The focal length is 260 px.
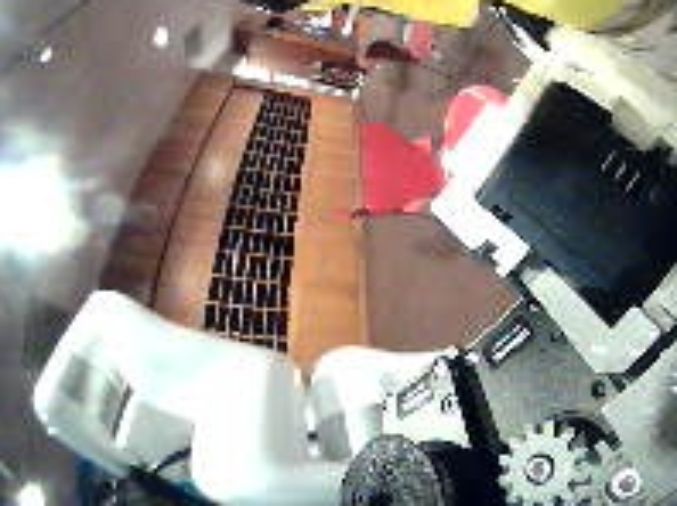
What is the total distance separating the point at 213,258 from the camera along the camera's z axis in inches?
109.05

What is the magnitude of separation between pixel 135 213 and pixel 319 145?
100.69 inches

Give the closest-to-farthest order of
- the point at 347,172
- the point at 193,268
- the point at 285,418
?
the point at 285,418 → the point at 193,268 → the point at 347,172

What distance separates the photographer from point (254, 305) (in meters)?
2.771

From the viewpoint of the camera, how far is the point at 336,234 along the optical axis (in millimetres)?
3147

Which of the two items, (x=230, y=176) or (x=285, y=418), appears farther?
(x=230, y=176)

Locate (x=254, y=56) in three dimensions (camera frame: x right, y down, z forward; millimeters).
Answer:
(-1677, -3488, 3864)

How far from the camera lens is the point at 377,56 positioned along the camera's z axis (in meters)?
1.183

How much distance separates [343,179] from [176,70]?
2807mm

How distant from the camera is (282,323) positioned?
277.9cm

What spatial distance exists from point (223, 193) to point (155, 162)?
3.595 feet

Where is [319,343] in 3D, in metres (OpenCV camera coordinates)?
(-0.206, 0.947, 2.732)

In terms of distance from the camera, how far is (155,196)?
2795 mm

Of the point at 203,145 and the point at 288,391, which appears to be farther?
the point at 203,145

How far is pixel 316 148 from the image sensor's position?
345.1 cm

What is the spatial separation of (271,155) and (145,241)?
6.175ft

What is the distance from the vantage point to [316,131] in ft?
11.593

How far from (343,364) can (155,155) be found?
384.5 cm

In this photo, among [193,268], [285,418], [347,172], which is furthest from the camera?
[347,172]

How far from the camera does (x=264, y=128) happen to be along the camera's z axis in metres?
3.381

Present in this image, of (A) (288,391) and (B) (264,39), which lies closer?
(A) (288,391)

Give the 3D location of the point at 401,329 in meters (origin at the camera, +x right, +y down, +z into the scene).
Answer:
(0.509, 0.655, 2.143)

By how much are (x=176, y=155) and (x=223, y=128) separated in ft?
2.484
